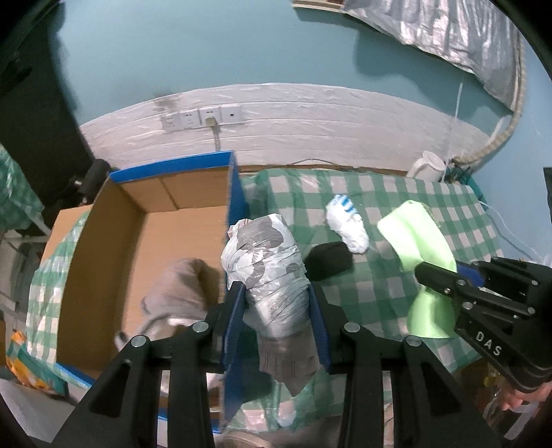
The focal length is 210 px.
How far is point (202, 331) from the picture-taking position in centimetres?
7.4

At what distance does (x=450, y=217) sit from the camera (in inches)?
14.27

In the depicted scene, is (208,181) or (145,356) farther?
(208,181)

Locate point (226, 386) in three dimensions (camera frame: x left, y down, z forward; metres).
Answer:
(0.038, 0.124, 0.133)

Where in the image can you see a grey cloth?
(182, 286)

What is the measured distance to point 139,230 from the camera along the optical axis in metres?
0.332

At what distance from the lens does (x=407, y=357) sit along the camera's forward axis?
0.055 meters

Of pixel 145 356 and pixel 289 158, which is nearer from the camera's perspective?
pixel 145 356

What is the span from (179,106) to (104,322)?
0.753 m

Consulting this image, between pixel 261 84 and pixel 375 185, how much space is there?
53.0cm

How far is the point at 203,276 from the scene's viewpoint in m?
0.290

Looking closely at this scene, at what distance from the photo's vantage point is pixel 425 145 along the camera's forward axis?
758 mm

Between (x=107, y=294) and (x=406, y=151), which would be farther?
(x=406, y=151)

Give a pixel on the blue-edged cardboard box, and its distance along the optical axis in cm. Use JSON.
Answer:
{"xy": [165, 196], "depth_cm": 32.1}

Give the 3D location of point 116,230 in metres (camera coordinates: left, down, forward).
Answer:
(0.267, -0.003, 0.285)

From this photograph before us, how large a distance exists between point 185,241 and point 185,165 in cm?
12.1

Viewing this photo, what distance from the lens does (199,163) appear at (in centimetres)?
26.8

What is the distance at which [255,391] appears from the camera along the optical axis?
0.657 ft
